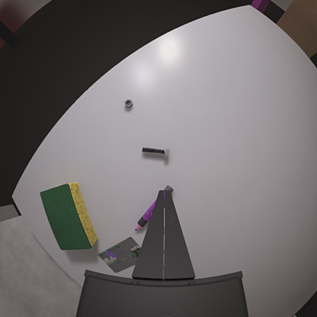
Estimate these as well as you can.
Seen from the camera, the marker located at (148, 211) lies at a depth of 213 millimeters.
The segment joining the nut located at (129, 101) and the bolt located at (157, 151) has a length of 101 millimeters.
Between the card located at (121, 254) and the marker located at (148, 211), the distance is 108 millimeters.
The nearer to the camera, of the card located at (121, 254) and the sponge located at (69, 217), is the sponge.
Seen from the camera, the spot at (221, 189) lies at a depth of 224 millimeters.
The bolt located at (157, 151) is at a depth of 220 millimeters.
The picture puts the spot at (240, 117) at a depth of 231 millimeters.
The nut located at (129, 101) has a depth from the camera of 234 millimeters.
